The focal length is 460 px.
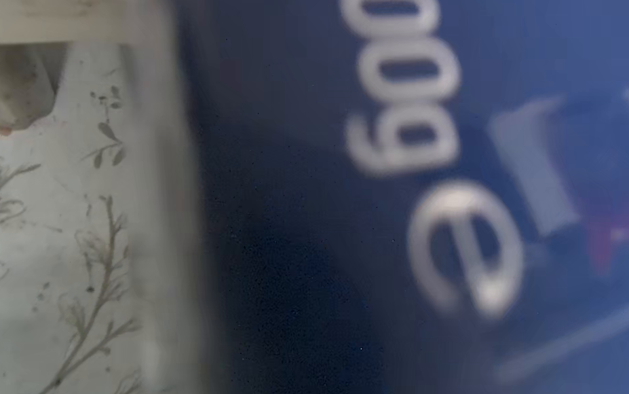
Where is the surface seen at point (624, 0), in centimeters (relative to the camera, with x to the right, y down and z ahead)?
(5.9, -3.5, 7.7)

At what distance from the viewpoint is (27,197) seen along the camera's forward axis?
152mm

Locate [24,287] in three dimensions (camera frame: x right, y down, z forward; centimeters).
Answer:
(-7.9, 2.3, 14.4)

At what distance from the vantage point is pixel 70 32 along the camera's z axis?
11.4 centimetres

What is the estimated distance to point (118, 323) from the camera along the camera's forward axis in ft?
0.48

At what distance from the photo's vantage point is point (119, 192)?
0.16m

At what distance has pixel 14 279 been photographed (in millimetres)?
144

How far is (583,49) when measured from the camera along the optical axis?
0.216 ft

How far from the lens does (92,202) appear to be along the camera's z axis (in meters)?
0.15

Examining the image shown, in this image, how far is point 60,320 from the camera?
0.14 meters

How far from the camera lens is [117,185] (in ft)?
0.52
